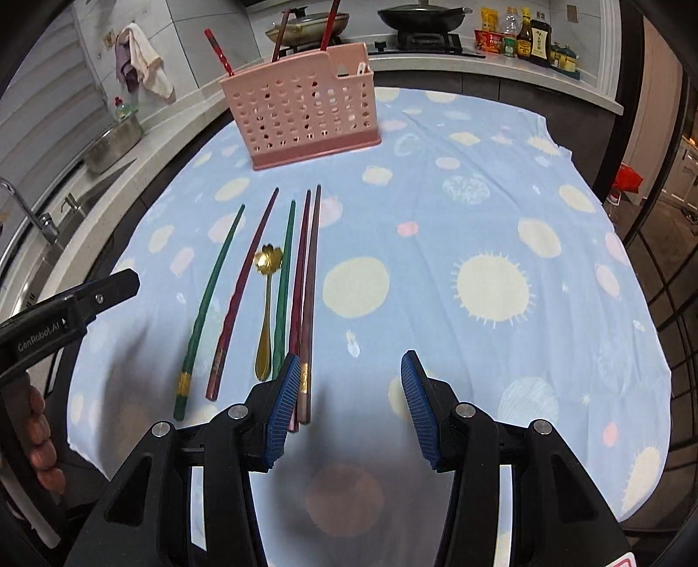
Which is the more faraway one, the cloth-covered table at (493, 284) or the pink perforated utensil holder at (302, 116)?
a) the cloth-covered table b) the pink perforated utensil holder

b) the pink perforated utensil holder

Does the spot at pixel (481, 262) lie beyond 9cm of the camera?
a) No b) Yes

b) Yes

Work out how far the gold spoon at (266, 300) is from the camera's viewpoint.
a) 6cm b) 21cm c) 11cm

b) 21cm

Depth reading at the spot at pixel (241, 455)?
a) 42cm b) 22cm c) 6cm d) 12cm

c) 6cm

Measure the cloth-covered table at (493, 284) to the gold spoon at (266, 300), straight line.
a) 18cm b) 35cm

a) 18cm

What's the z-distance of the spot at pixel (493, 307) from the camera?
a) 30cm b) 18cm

b) 18cm

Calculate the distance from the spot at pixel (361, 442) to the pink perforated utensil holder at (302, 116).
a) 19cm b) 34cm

b) 34cm

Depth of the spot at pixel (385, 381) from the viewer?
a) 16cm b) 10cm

a) 16cm

